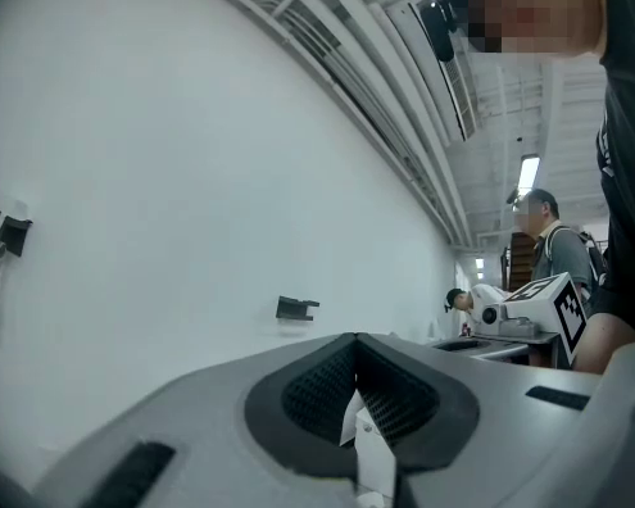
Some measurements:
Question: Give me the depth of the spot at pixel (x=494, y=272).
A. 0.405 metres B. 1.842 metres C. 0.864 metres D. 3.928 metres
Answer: D

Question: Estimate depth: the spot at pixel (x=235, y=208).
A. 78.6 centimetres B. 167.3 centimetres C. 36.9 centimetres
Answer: A

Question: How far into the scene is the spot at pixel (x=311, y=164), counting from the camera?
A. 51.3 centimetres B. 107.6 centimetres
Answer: B

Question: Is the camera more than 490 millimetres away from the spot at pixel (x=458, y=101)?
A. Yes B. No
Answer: A

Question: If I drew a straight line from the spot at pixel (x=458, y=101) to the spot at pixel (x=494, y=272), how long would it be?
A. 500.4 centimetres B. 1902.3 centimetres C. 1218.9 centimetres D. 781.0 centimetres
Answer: A

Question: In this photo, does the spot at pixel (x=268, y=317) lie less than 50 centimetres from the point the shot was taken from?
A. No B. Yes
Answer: A

